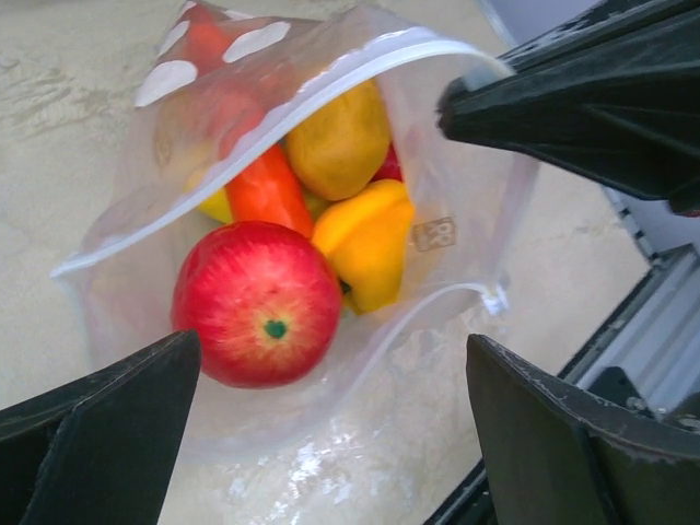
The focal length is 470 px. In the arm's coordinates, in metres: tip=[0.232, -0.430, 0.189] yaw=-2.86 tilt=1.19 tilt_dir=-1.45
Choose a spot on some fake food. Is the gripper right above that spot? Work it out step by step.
Fake food: at (257, 301)
Going straight down, the gripper lands at: (288, 362)
Gap right in the picture ≈ -0.015 m
Gap up in the picture ≈ 0.023 m
Picture right, in the arm's axes = (cos(yaw), sin(yaw)) = (cos(-2.86), sin(-2.86)) = (-0.961, -0.278)
Picture up, in the arm's axes = (-sin(yaw), cos(yaw)) = (0.278, -0.961)
Move = gap right × picture right + gap up × picture up = -0.015 × (-0.961, -0.278) + 0.023 × (0.278, -0.961) = (0.021, -0.018) m
Target = tip + move = (0.232, -0.430) + (0.021, -0.018) = (0.253, -0.448) m
Distance to move = √(0.021² + (-0.018)²) = 0.028 m
Lined up (within 0.02 m)? 0.028 ≥ 0.02, so no
